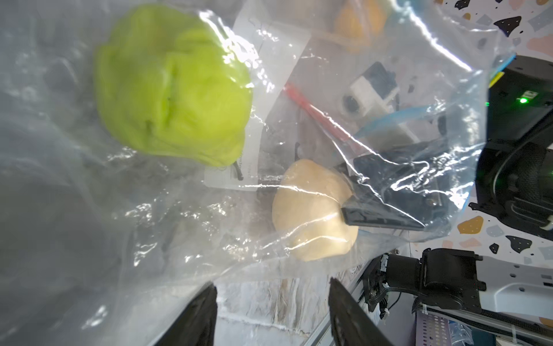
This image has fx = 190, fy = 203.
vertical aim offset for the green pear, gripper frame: 0.077 m up
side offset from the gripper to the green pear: 0.037 m left
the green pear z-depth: 0.076 m
